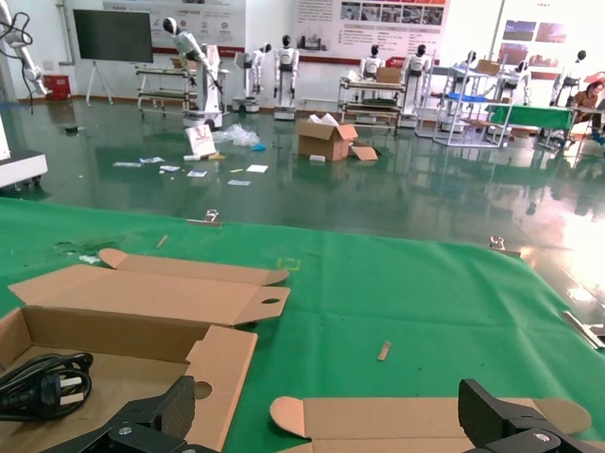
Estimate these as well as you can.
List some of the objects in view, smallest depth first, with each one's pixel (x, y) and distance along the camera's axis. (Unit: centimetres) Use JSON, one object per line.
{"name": "black power cable", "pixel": [53, 386], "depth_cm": 32.3}
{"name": "open cardboard box", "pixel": [332, 425], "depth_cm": 34.6}
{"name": "open cardboard box", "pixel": [146, 323], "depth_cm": 39.9}
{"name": "brown cardboard scrap", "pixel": [141, 357], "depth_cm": 41.2}
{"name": "brown cardboard scrap", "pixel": [199, 292], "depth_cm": 50.1}
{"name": "white humanoid robot", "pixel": [23, 166], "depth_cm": 259.1}
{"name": "open cardboard box", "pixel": [332, 142], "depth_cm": 397.9}
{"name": "brown cardboard scrap", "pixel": [368, 153], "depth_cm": 429.3}
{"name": "clear plastic bag", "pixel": [240, 137], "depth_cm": 461.9}
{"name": "white humanoid robot", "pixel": [516, 76], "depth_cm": 466.0}
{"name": "white humanoid robot", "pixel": [572, 74], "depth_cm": 482.1}
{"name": "white humanoid robot", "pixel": [209, 110], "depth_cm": 490.4}
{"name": "white humanoid robot", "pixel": [416, 67], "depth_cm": 507.7}
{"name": "black monitor", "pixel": [117, 36], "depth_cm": 536.0}
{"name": "white humanoid robot", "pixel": [286, 58], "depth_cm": 553.1}
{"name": "red box", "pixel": [59, 85], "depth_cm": 565.7}
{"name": "white humanoid robot", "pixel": [250, 63], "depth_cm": 568.6}

